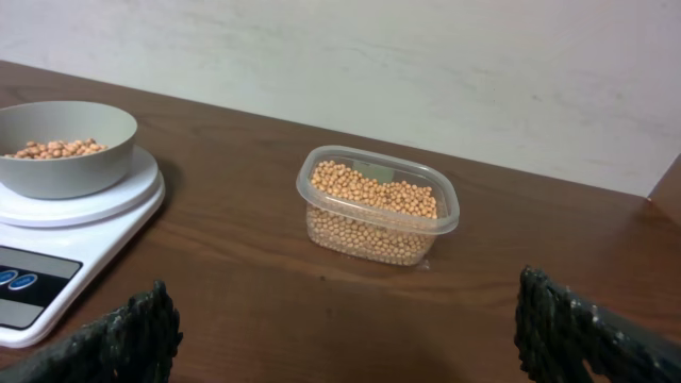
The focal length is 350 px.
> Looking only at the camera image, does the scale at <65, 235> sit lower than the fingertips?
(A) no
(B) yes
(A)
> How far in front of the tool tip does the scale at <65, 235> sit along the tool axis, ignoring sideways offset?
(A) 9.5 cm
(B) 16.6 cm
(B)
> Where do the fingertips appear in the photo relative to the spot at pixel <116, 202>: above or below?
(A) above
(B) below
(B)
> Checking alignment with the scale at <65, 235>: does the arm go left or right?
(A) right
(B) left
(B)
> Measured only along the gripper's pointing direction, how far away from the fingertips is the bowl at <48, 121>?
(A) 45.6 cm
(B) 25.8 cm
(B)
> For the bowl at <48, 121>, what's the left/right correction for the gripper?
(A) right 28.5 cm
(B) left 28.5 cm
(B)
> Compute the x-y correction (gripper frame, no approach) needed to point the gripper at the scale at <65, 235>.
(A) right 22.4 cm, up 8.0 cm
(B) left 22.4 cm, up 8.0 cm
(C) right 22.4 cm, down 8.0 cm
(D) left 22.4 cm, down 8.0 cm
(D)
